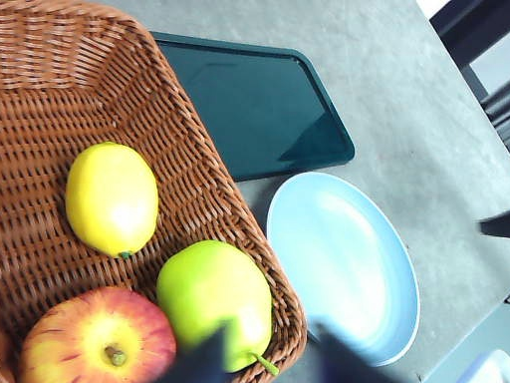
How far are the fingers' ends from the lemon near <113, 197>?
181 millimetres
